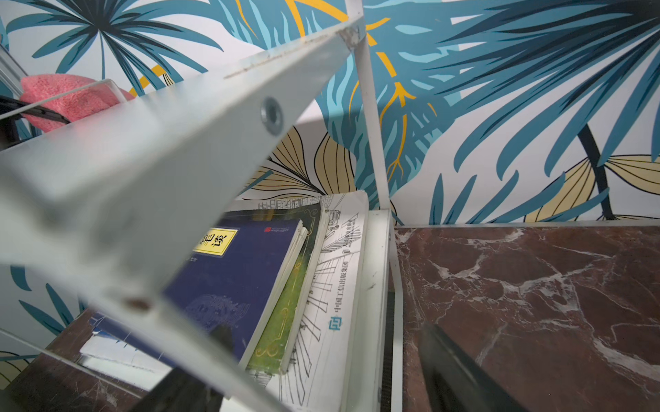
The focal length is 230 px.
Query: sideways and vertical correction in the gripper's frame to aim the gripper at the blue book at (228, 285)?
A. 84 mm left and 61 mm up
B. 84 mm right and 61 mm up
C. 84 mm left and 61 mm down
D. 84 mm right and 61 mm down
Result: C
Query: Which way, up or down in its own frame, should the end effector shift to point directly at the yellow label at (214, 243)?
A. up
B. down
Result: B
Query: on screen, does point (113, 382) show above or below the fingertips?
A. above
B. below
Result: B
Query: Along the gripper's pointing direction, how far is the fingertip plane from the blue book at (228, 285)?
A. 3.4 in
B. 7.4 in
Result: A
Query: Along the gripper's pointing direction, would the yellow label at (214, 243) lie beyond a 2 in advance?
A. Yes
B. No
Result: A
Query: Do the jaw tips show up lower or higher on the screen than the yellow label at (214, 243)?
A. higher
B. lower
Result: B
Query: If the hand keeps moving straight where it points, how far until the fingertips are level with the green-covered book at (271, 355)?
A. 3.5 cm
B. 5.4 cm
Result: A
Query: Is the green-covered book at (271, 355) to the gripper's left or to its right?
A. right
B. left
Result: B
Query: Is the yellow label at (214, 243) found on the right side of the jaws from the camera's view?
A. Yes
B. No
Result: B
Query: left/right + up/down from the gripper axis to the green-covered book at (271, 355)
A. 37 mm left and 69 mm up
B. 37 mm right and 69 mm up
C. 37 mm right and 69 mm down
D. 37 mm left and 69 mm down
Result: D
